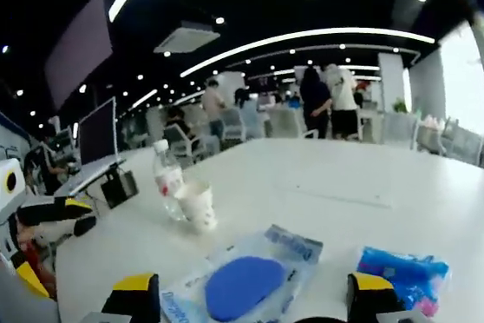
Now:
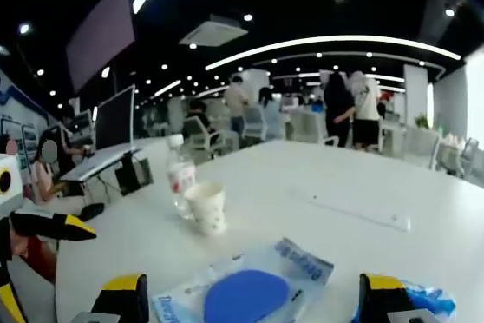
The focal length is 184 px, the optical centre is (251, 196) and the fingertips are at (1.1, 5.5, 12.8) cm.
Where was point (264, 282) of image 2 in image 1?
[258, 267]
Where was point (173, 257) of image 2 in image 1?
[169, 256]
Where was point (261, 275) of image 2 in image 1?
[255, 261]
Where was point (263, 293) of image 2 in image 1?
[259, 276]
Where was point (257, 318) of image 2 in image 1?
[257, 300]
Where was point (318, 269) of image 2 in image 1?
[309, 249]
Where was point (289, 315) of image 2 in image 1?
[287, 294]
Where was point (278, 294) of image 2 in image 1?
[274, 276]
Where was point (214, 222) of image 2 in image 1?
[206, 219]
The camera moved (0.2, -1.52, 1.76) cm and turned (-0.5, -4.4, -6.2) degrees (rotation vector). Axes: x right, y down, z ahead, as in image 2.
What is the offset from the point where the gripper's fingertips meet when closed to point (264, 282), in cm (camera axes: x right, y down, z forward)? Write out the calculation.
Match in image 1: (258, 267)
Lens distortion: too large to triangulate
Depth ≈ 21.0 cm
Right of the camera ≈ 1.5 cm
Down from the camera ≈ 10.7 cm
From the fingertips = (right, down, depth) - fingertips = (1.5, 10.7, 21.0) - (1.1, 5.5, 12.8) = (0.4, 5.2, 8.2) cm
Would the fingertips close on that exact spot? no
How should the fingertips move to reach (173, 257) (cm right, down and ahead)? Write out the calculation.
Match in image 1: (169, 256)
Lens distortion: noticeable, but triangulation still works here
Corrected for the turn = (169, 256) rotated by (0.5, 4.4, 6.2) degrees = (180, 244)
Disparity in y = 244 - 257 = -13 px
Pixels from centre = 244 - 196 = 48 px
Depth = (focal length × move down - pixels from centre × move ahead) / disparity = (184 × (-1.52) - 48 × 1.76) / (-13) = (-279.68 - 84.48) / (-13) = -364.16 / (-13) = 28.0 cm
Right of the camera ≈ -13.4 cm
Down from the camera ≈ 10.4 cm
From the fingertips = (right, down, depth) - fingertips = (-13.4, 10.4, 28.0) - (1.1, 5.5, 12.8) = (-14.5, 4.9, 15.2) cm
Would the fingertips close on that exact spot? no
